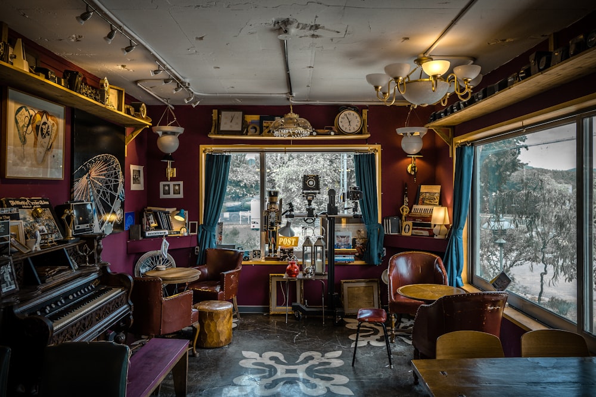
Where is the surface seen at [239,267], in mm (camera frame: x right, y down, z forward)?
(-815, 960, 5598)

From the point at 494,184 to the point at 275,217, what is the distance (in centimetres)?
301

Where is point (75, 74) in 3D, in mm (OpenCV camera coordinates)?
(-1992, -1118, 3619)

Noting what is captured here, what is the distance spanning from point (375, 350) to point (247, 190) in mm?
3036

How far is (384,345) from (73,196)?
382 centimetres

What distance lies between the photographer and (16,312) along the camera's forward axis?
258 centimetres

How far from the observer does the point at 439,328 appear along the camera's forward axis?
3.47 meters

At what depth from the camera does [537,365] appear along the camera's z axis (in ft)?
7.89

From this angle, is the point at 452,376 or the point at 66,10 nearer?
the point at 452,376

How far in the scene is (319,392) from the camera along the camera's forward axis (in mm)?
3562

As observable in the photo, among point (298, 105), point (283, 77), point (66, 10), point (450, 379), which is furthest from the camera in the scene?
point (298, 105)

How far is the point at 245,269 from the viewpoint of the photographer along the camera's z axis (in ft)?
19.9

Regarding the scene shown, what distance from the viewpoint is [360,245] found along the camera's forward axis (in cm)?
609

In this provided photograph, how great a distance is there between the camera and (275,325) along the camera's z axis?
5465mm

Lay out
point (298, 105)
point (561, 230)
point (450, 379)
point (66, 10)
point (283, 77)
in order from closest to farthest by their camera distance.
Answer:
point (450, 379) → point (66, 10) → point (561, 230) → point (283, 77) → point (298, 105)

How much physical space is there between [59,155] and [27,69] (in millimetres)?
1084

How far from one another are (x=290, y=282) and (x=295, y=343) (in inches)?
51.6

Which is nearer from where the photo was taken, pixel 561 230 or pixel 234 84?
pixel 561 230

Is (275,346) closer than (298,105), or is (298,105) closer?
(275,346)

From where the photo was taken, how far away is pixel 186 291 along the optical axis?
4.39 m

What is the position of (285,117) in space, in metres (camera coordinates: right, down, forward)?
(-0.14, -0.93, 4.62)

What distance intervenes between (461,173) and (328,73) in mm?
2023

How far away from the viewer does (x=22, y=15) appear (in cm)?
303
